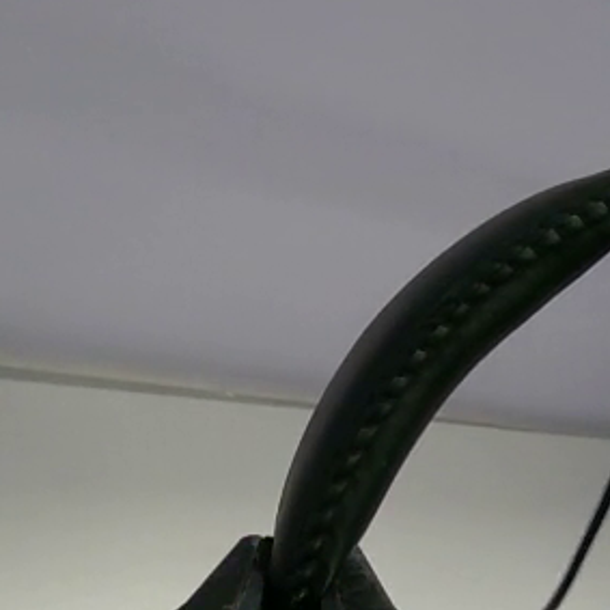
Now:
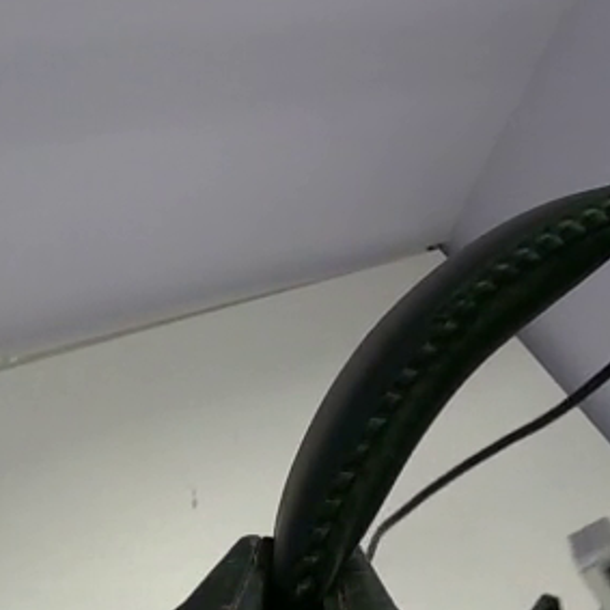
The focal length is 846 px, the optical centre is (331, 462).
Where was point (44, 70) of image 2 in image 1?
[412, 157]
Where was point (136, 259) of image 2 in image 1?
hidden
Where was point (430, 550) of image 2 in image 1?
out of view
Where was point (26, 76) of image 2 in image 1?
[395, 157]
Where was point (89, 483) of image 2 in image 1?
hidden
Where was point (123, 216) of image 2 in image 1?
hidden
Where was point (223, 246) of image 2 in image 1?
hidden
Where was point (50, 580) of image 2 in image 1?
out of view
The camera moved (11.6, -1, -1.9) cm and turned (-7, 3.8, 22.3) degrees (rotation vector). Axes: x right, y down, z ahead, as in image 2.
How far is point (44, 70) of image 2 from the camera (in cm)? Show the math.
In image 1: (412, 157)
Lens distortion: small
Corrected for the turn = (412, 157) rotated by (7, -3.8, -22.3) degrees = (211, 39)
Parallax in x = 211 − 44 = 167 px
Pixels from centre = 211 − 331 = -120 px
Depth = (focal length × move right − pixels from centre × move ahead) ÷ parallax = (846 × 11.6 − (-120) × (-1.9)) ÷ 167 = (9813.6 − 228) ÷ 167 = 9585.6 ÷ 167 = 57.4 cm
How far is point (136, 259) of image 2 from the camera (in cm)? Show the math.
In image 1: hidden, so can't triangulate
Estimated depth ≈ 76.8 cm
